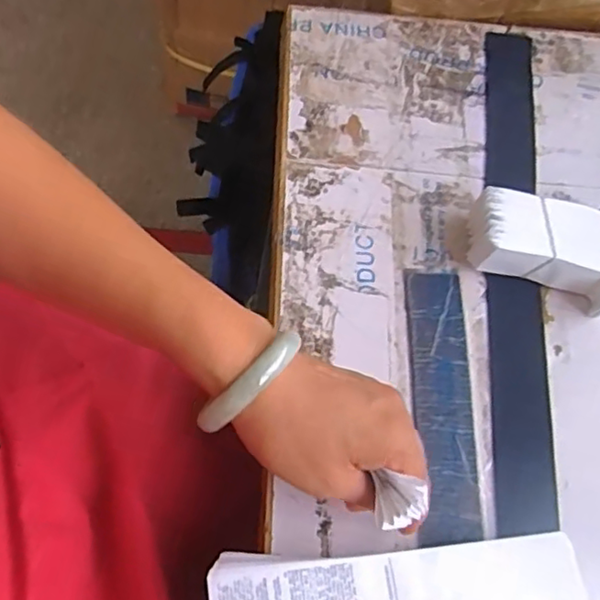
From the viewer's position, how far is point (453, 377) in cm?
40.7

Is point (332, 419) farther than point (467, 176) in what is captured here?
No

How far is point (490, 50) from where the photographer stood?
1.743 feet

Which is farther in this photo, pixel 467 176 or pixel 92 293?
pixel 467 176

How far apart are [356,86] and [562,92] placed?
16.9 cm

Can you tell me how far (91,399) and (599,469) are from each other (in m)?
0.326

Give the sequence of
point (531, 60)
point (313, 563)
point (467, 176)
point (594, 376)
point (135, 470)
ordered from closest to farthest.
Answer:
point (313, 563) < point (135, 470) < point (594, 376) < point (467, 176) < point (531, 60)

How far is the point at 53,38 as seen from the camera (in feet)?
4.607

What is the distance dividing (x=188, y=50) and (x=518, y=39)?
747 millimetres

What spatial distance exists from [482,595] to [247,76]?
892 mm

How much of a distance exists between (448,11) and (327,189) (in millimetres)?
203

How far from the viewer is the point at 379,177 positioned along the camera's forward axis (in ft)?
1.521

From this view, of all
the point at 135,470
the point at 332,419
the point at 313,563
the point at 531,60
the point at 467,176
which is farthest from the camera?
the point at 531,60

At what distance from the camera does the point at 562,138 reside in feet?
1.642

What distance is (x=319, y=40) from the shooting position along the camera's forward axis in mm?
508

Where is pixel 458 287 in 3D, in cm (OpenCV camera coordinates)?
(10.9, -0.8, 43.5)

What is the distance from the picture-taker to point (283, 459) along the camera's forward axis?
0.299m

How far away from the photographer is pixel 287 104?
1.569 ft

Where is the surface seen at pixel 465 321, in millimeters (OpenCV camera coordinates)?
(111, 15, 424)

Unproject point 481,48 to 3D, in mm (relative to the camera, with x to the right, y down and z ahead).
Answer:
(149, -209, 528)

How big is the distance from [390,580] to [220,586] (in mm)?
92

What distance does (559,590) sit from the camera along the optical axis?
0.343 meters
